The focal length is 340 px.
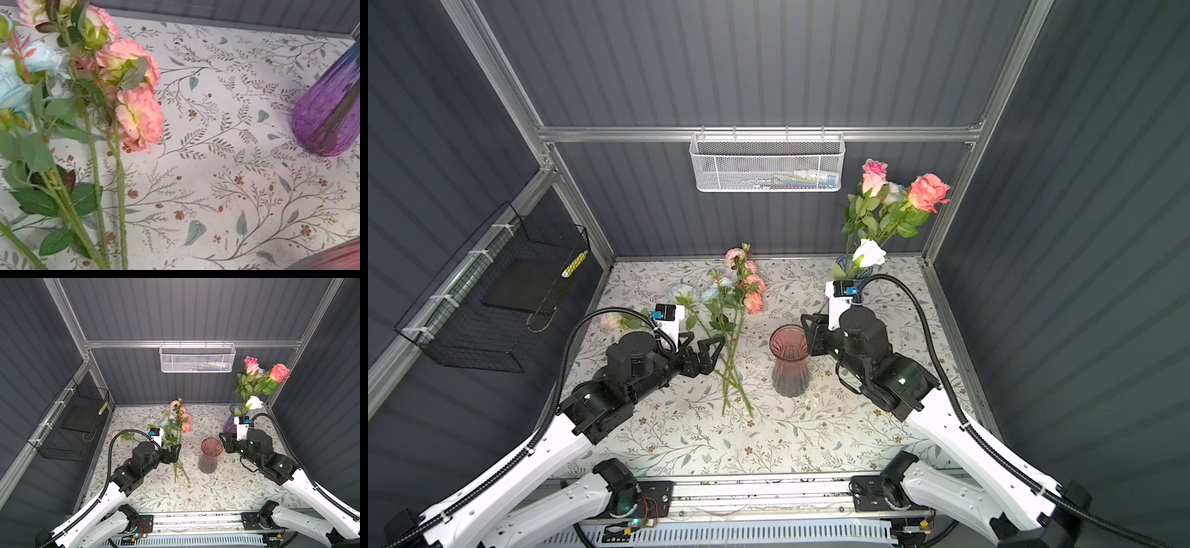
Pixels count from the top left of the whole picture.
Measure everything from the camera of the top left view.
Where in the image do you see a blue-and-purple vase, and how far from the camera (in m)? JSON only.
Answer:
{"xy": [349, 98], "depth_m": 0.433}

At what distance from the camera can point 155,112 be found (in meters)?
0.409

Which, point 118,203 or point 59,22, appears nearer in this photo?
point 118,203

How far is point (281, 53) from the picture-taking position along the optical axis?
65.1cm

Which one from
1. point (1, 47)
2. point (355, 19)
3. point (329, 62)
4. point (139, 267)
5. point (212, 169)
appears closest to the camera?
point (139, 267)

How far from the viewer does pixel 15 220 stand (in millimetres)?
349

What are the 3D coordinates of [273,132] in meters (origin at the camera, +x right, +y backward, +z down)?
(0.148, -0.510, -0.003)

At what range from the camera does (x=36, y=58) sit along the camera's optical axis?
1.304ft

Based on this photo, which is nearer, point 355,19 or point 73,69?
point 73,69

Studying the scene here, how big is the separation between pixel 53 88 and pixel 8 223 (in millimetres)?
162

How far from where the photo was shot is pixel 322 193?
461 millimetres

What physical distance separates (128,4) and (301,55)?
1.119 feet

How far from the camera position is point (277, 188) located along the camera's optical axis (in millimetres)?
446

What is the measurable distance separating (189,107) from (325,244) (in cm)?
25.5

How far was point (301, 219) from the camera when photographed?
1.394 ft

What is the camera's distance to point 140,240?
0.362 meters

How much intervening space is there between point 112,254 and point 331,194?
0.310 metres

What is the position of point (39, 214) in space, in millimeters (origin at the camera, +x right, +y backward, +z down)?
(-119, -327, 67)
